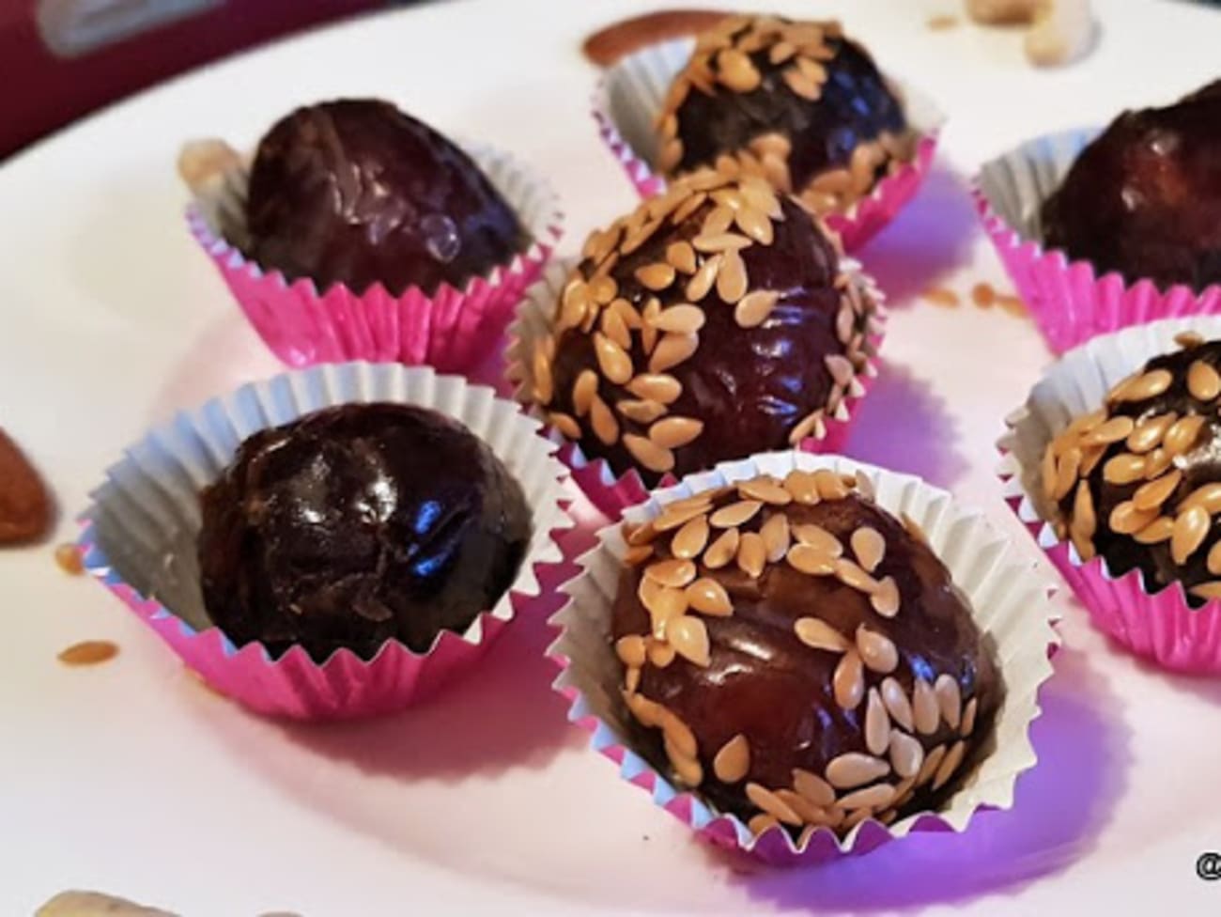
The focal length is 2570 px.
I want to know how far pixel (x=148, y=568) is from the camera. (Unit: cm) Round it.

21 cm.

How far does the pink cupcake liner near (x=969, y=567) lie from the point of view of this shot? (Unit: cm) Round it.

20 cm.

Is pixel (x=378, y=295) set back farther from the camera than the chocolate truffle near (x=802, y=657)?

Yes.

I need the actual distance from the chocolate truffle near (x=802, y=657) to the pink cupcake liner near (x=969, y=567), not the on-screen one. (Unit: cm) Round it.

3 cm.

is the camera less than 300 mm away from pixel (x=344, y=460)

Yes.

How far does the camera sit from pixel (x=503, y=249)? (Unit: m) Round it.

0.24 m.

